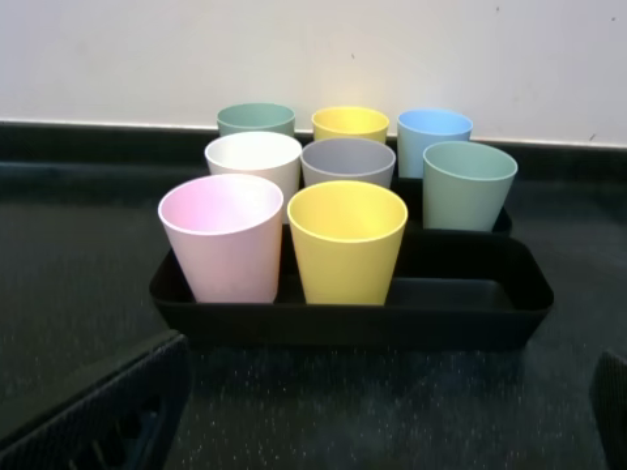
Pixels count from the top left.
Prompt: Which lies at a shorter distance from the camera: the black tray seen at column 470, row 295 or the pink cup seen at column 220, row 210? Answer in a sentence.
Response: Between the pink cup seen at column 220, row 210 and the black tray seen at column 470, row 295, the nearer to the camera turns out to be the pink cup.

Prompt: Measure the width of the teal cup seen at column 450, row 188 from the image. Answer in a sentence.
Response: For the teal cup seen at column 450, row 188, the width is 0.065 m.

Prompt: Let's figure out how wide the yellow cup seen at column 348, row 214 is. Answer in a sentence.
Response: Edge to edge, the yellow cup seen at column 348, row 214 spans 0.062 m.

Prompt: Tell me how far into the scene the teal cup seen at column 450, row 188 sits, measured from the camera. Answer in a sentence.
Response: In camera coordinates, the teal cup seen at column 450, row 188 has a depth of 0.320 m.

